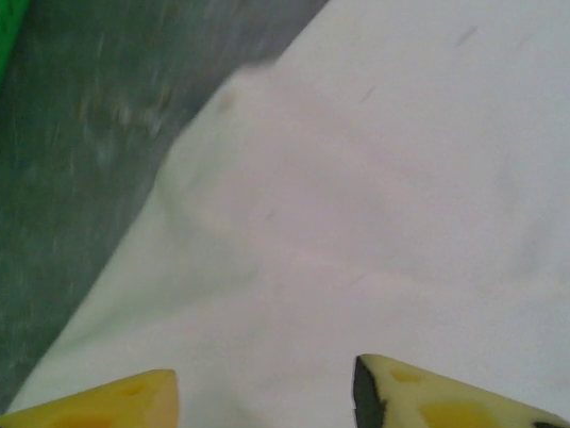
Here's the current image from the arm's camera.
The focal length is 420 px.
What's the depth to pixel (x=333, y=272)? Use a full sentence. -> The z-distance from the camera to pixel (x=333, y=272) is 17.1 cm.
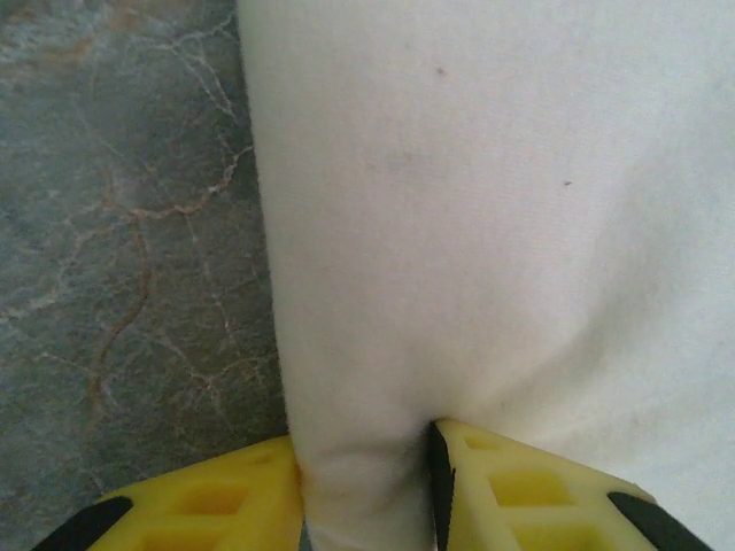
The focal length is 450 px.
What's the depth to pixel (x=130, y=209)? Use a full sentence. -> The z-distance from the camera to pixel (x=130, y=209) is 7.6 cm.
